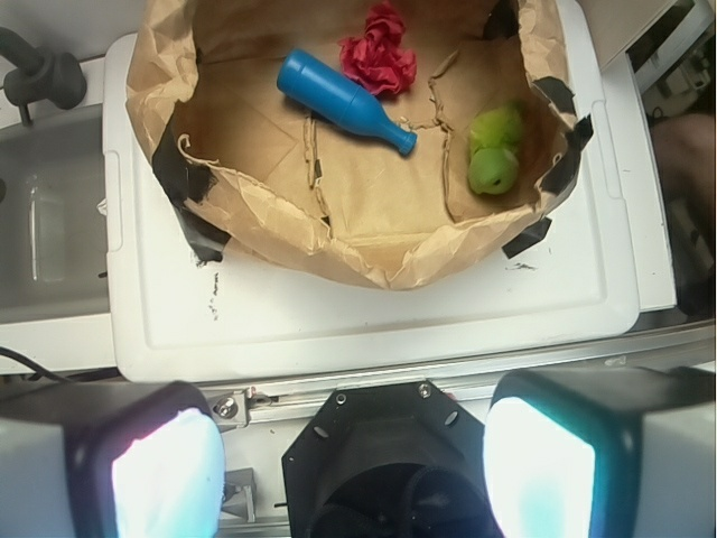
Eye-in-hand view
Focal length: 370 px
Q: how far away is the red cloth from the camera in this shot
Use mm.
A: 266 millimetres
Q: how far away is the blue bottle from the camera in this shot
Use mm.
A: 266 millimetres
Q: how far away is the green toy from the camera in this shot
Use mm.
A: 255 millimetres
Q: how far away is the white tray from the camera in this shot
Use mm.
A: 279 millimetres
